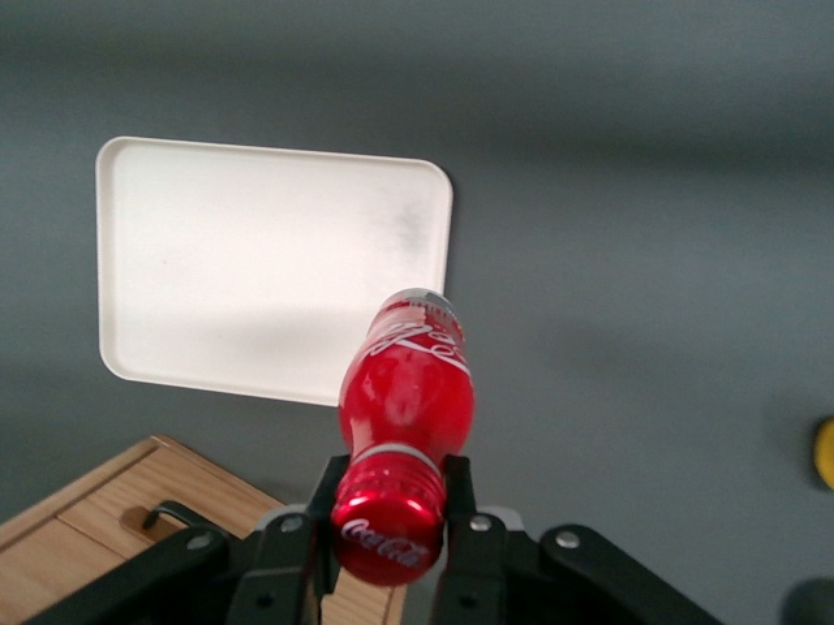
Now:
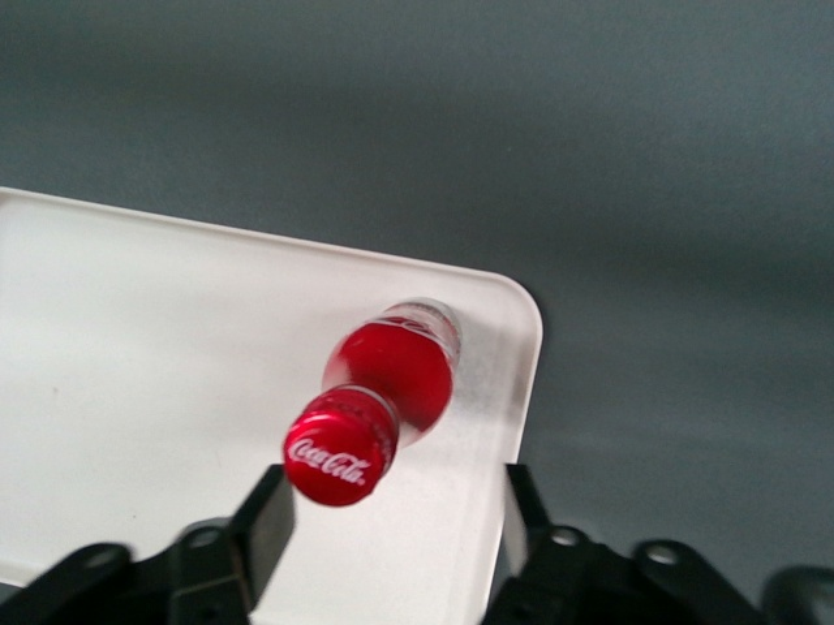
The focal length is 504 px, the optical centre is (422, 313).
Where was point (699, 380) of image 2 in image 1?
[550, 214]
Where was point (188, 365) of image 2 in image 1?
[244, 236]
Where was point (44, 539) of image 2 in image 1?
[167, 355]
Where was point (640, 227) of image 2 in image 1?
[507, 123]
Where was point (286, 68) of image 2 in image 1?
[287, 45]
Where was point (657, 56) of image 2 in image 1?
[508, 17]
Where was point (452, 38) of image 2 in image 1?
[386, 17]
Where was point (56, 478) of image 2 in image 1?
[170, 316]
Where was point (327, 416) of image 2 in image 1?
moved
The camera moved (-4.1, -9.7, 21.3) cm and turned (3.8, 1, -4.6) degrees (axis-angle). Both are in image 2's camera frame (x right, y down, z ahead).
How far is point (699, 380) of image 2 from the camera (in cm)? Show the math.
Match in image 1: (550, 214)
Lens distortion: small
Corrected for the turn = (550, 214) rotated by (-3.8, -1, 4.6) degrees = (546, 259)
Shift in x = 546 − 699 = -153 px
Pixels from centre = 546 − 422 = 124 px
Depth = (focal length × move right − pixels from centre × move ahead) / shift = (504 × (-4.1) − 124 × 21.3) / (-153) = (-2066.4 − 2641.2) / (-153) = -4707.6 / (-153) = 30.8 cm
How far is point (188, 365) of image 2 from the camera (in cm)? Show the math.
Match in image 1: (244, 236)
Lens distortion: small
Corrected for the turn = (244, 236) rotated by (-3.8, -1, 4.6) degrees = (241, 255)
Shift in y = 255 − 365 = -110 px
Pixels from centre = 255 − 313 = -58 px
Depth = (focal length × move down − pixels from centre × move ahead) / shift = (504 × (-9.7) − (-58) × 21.3) / (-110) = (-4888.8 − (-1235.4)) / (-110) = -3653.4 / (-110) = 33.2 cm
